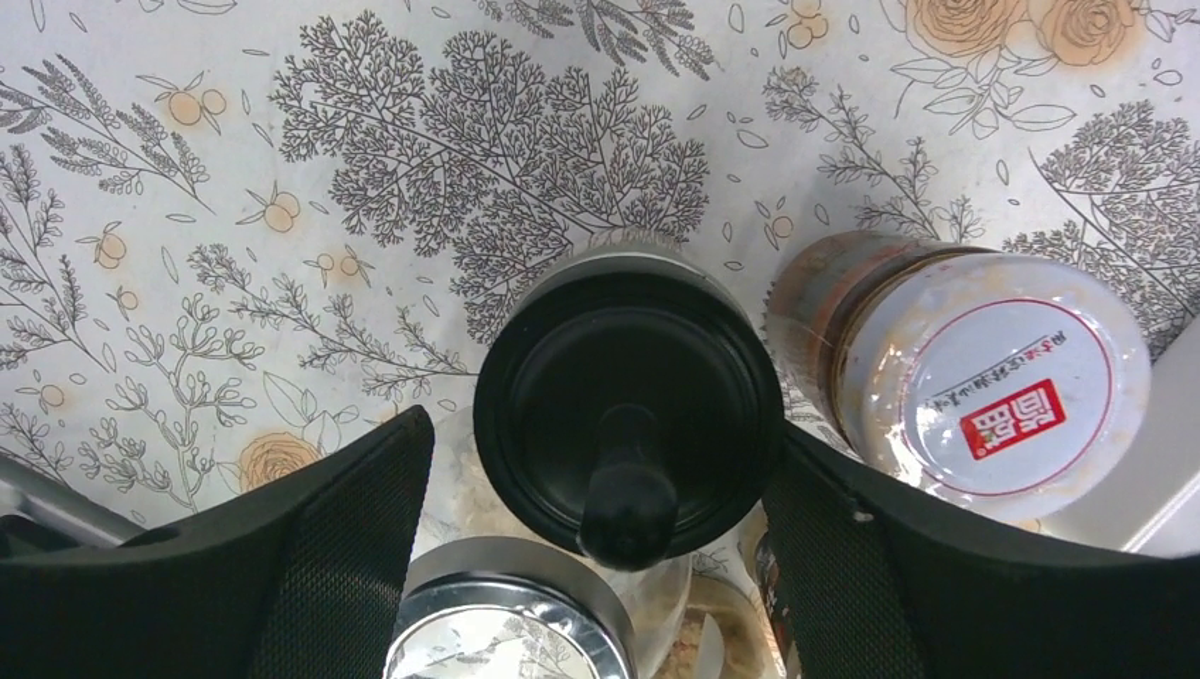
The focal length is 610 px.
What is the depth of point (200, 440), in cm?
24.3
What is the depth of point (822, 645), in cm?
10.4
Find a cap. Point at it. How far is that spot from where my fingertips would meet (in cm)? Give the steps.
Where the fingertips would meet: pixel (594, 423), depth ≈ 14.9 cm
Cap: pixel (994, 396), depth ≈ 12.8 cm
Forward = object depth − fingertip depth = 12.8 − 14.9 = -2.1 cm
Right of the fingertips ≈ 8.5 cm
Down from the fingertips ≈ -0.8 cm
Distance = √(forward² + right² + down²) = √((-2.1)² + 8.5² + (-0.8)²) = 8.8 cm
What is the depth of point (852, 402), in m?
0.136
